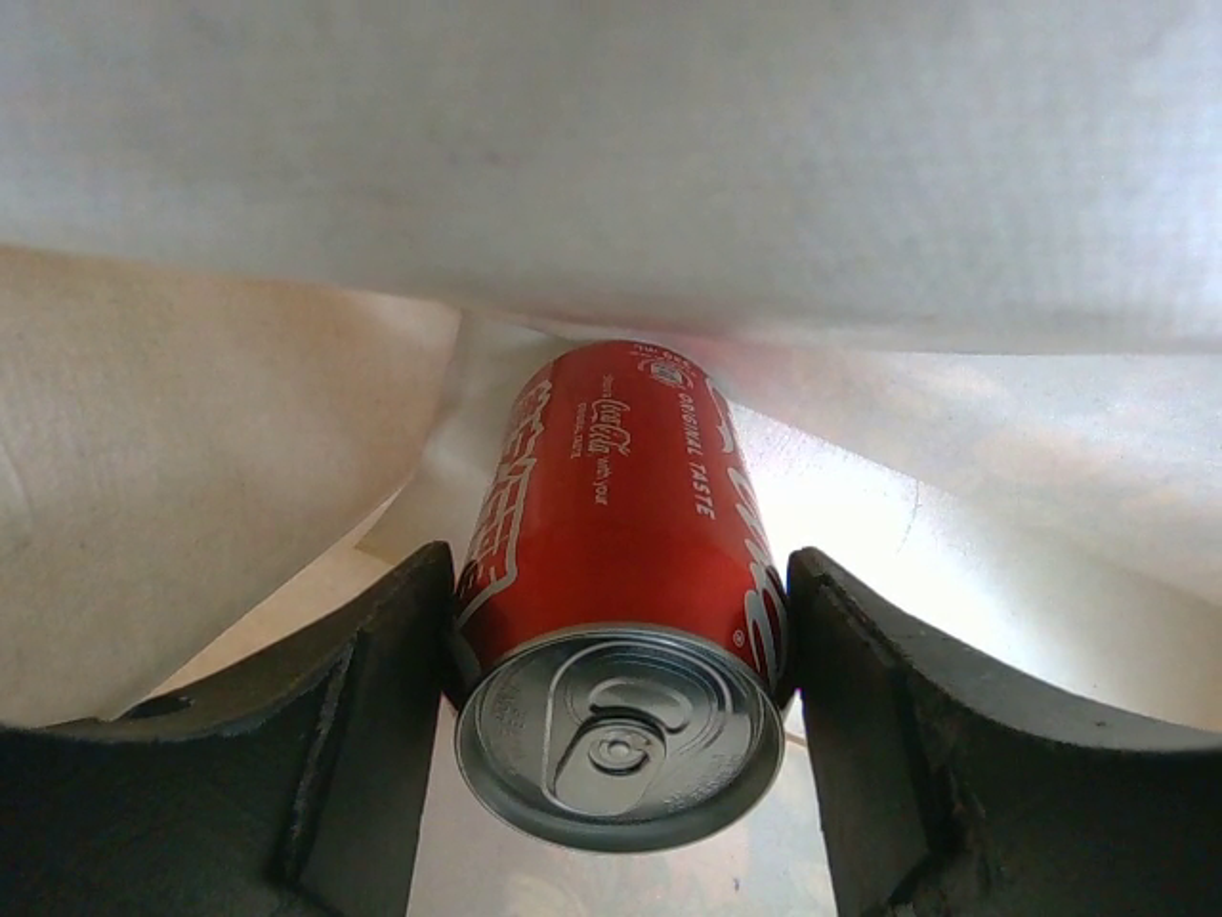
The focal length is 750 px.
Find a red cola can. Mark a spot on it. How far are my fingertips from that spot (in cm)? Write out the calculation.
Where the fingertips would meet: pixel (625, 555), depth: about 14.9 cm
Red cola can: pixel (621, 640), depth: about 10.4 cm
Ahead = object depth - fingertip depth = 10.4 - 14.9 = -4.5 cm
Right of the fingertips: about -0.1 cm
Down from the fingertips: about 0.6 cm
Distance = sqrt(ahead^2 + right^2 + down^2) = sqrt((-4.5)^2 + (-0.1)^2 + 0.6^2) = 4.5 cm
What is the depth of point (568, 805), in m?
0.11
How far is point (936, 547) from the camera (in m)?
0.22
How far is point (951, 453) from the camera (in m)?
0.21
